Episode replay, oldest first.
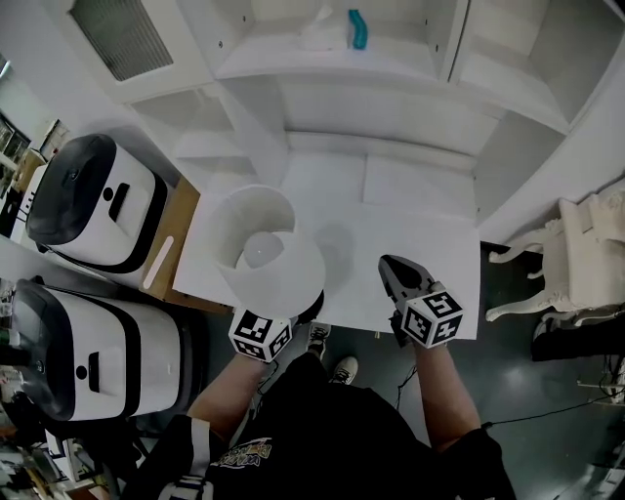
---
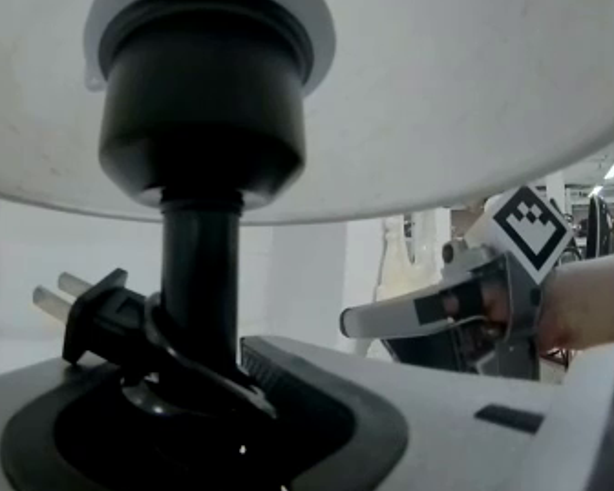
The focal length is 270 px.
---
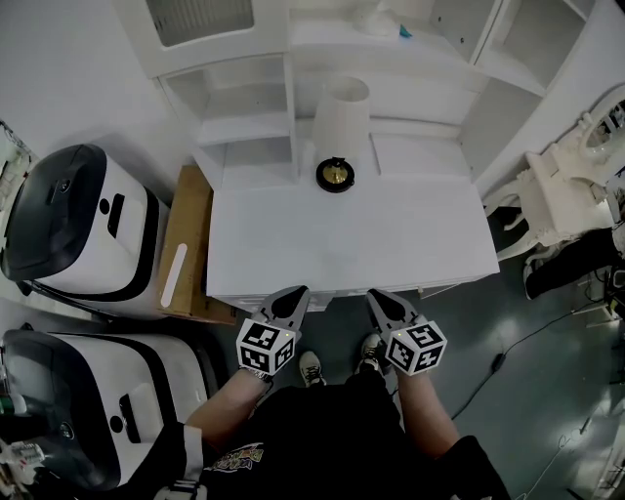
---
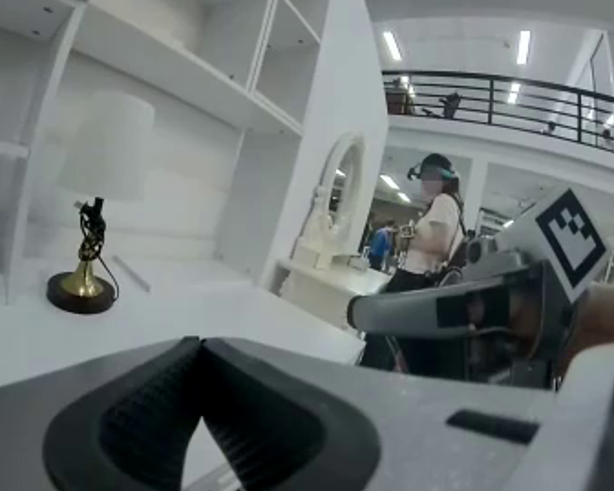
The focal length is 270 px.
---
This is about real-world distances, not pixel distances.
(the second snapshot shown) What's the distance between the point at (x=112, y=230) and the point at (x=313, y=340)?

I get 53.5 centimeters.

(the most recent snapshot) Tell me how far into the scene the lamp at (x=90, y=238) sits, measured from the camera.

37.2 centimeters from the camera.

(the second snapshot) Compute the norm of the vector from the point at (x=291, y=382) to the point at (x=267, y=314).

Around 73.6 centimeters, point to point.

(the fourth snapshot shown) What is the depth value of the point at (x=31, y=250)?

About 41.6 centimeters from the camera.

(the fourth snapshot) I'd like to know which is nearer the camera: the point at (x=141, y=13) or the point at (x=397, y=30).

The point at (x=141, y=13) sits closer.

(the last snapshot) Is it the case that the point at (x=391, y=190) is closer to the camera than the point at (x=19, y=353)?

no

